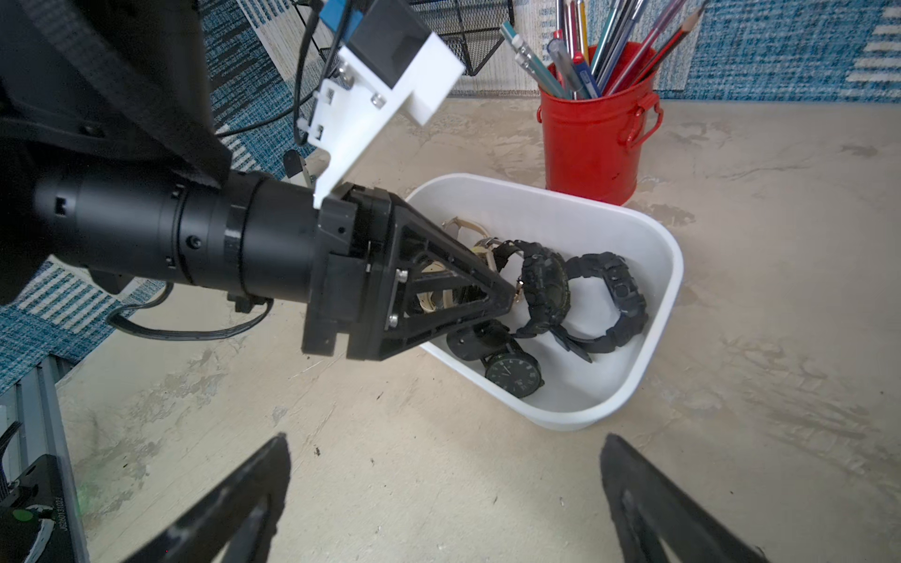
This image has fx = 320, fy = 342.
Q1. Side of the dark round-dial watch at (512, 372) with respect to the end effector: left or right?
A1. right

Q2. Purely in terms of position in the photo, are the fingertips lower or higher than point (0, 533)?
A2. higher

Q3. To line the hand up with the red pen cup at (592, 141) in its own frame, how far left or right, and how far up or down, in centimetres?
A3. right: 12.8 cm, up: 6.4 cm

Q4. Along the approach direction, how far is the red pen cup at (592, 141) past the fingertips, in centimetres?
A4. 24.1 cm

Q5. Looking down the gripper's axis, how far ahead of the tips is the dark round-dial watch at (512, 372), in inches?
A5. 4.6 in

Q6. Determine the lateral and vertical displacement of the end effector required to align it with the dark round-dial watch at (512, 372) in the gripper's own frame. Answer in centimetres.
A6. right: 4.7 cm, down: 7.3 cm

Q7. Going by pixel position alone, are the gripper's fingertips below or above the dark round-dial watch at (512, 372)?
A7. below

